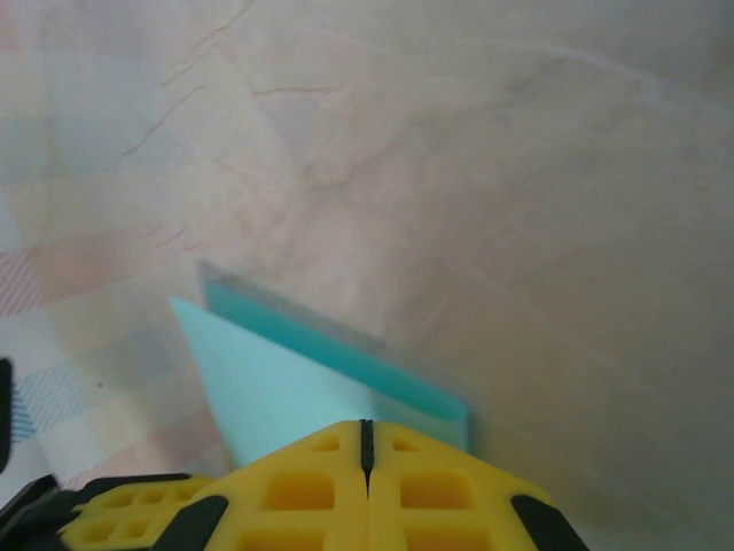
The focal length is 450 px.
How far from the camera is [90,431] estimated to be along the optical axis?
0.34m

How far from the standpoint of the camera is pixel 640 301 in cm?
6.0

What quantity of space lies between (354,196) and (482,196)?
0.03m

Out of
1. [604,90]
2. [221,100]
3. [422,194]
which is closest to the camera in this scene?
[604,90]

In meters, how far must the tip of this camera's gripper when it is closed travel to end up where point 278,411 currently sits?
0.05

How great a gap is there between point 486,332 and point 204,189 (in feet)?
0.28

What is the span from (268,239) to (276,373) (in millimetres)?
41

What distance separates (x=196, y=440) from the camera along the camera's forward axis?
191 mm

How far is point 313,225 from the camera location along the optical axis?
9.8 centimetres

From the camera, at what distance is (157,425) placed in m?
0.22

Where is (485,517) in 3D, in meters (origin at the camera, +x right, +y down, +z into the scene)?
(0.016, 0.031, 0.058)

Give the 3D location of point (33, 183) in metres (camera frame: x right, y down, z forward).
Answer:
(-0.172, -0.049, 0.234)

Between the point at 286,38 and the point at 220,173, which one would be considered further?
the point at 220,173

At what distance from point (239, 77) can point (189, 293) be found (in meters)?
0.08

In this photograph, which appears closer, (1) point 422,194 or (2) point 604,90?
(2) point 604,90

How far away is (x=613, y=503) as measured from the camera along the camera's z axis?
0.07m

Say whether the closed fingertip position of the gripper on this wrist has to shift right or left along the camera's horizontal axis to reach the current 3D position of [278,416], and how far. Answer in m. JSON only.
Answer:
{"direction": "left", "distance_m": 0.027}

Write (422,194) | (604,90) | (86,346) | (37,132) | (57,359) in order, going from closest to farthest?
(604,90)
(422,194)
(37,132)
(86,346)
(57,359)

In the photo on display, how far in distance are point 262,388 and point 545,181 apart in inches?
4.10

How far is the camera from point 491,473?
69 mm

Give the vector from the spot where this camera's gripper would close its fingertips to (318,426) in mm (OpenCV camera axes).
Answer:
(-13, 6, 30)

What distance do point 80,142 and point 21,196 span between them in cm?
12.5

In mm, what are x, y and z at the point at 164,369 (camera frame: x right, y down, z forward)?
(-83, 39, 189)

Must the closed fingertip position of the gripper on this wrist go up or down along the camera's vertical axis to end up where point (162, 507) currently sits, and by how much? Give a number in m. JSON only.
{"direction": "down", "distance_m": 0.050}

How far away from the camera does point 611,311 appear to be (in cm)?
6.2

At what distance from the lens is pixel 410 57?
0.07 metres

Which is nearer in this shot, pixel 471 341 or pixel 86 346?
pixel 471 341
